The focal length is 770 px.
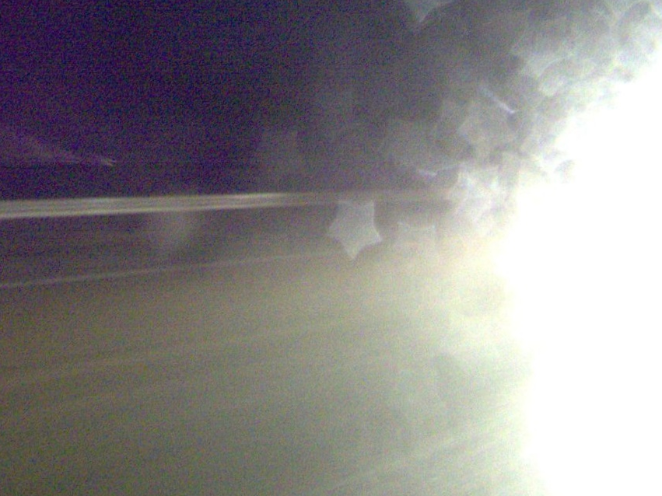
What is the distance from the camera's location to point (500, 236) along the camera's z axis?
15.5 metres

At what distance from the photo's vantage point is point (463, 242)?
46.0 feet

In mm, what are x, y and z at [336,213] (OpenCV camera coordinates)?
(135, -919, 21307)

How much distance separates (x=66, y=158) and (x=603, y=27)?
22.9m

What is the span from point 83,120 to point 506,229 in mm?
14885

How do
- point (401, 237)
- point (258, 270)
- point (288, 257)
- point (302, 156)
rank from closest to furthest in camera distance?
point (258, 270) → point (288, 257) → point (401, 237) → point (302, 156)

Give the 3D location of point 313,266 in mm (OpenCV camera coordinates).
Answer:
(-240, 235, 10704)

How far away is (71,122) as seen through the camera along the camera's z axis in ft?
76.8

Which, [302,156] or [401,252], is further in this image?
[302,156]

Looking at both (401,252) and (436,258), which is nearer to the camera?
(436,258)

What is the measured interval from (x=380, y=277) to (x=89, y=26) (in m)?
16.1

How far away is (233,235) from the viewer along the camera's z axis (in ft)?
51.8

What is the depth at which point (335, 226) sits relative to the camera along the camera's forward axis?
56.8ft

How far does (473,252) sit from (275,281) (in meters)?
4.23

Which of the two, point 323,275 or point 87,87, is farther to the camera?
point 87,87

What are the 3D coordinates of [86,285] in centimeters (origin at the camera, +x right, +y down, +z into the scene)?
(-288, 43, 902)

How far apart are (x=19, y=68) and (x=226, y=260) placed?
1177cm

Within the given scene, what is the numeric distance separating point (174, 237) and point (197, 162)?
14959 mm

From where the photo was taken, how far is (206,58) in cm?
2934

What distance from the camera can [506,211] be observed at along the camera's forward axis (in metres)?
22.8

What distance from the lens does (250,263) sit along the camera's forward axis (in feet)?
36.6

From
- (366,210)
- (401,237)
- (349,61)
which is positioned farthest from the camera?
(366,210)

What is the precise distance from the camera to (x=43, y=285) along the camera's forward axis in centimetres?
889
